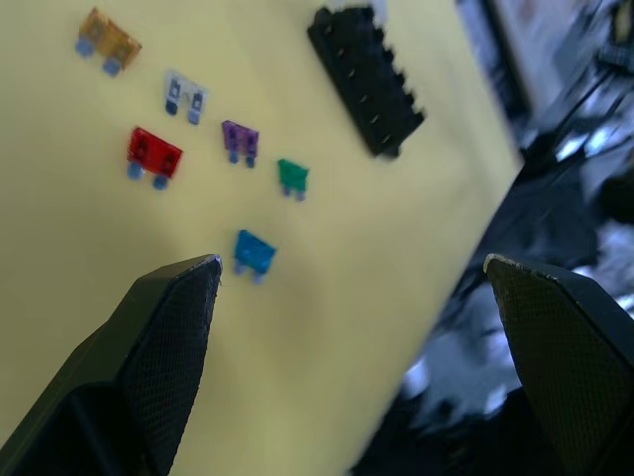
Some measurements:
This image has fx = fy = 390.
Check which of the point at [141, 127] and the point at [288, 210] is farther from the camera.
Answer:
The point at [288, 210]
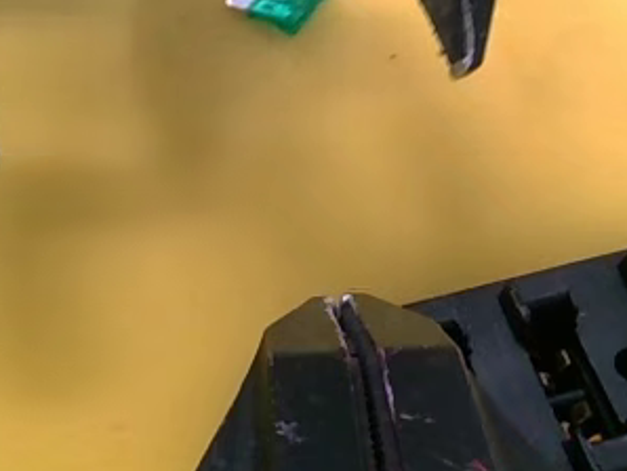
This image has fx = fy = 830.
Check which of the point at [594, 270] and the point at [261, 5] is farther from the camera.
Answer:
The point at [261, 5]
